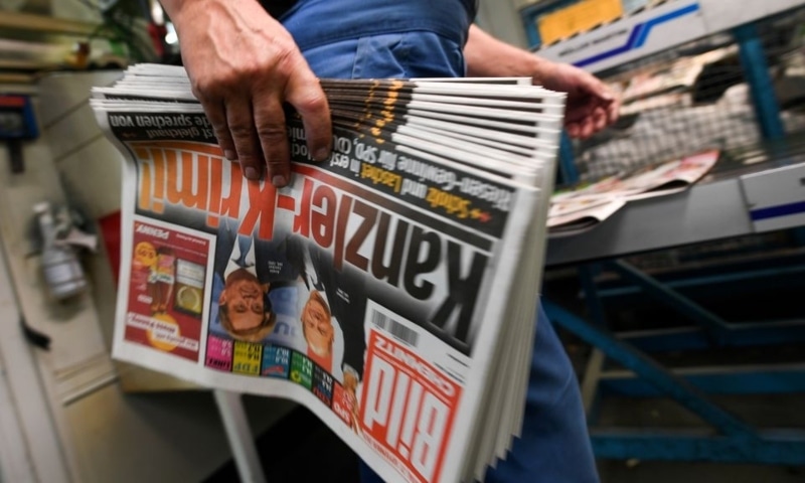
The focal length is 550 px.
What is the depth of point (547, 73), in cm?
131.1
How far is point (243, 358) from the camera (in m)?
0.811
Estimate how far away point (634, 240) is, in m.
1.035
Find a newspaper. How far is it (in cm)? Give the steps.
Position in the image: (624, 191)
Edge pixels: (547, 221), (718, 155)
Apparent size = sqrt((718 - 547)^2 + (221 - 155)^2) = 183 px
Actual size: about 38.0 cm
Depth = focal length * actual size / apparent size = 550 * 38.0 / 183 = 114.2 cm
